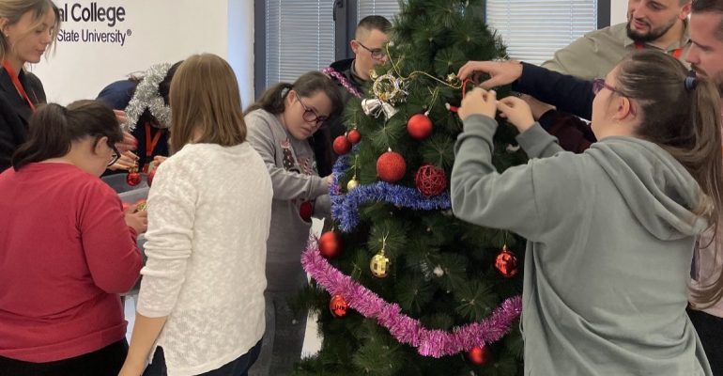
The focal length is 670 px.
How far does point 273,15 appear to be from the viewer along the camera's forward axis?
16.5 ft

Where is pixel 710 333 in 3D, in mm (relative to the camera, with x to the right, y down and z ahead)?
(862, 358, 1663)

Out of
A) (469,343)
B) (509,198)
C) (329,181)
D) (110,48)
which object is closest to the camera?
(509,198)

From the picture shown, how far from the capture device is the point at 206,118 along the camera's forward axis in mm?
1772

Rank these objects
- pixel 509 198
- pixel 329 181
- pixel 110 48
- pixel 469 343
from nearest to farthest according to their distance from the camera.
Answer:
pixel 509 198 → pixel 469 343 → pixel 329 181 → pixel 110 48

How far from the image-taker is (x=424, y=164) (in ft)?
5.71

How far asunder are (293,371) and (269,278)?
0.44 meters

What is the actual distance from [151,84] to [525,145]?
6.26 ft

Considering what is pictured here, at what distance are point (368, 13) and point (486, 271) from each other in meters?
3.21

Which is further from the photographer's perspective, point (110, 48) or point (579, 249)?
point (110, 48)

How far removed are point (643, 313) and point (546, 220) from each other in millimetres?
286

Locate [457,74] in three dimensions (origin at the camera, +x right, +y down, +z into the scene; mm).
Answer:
(242, -285, 1693)

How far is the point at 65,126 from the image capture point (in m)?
1.87

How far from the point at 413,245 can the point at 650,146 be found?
64 cm

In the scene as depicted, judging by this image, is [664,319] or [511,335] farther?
[511,335]

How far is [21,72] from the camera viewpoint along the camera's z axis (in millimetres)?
2592

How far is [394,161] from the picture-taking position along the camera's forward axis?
1.70 m

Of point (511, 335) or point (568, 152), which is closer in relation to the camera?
point (568, 152)

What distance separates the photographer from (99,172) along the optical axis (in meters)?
1.96

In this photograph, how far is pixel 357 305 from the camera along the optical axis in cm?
183

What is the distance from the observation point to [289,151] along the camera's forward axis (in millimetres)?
2434

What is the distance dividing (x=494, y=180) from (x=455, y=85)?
1.49 ft

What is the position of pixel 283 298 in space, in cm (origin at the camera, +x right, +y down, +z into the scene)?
(-28, 40, 243)
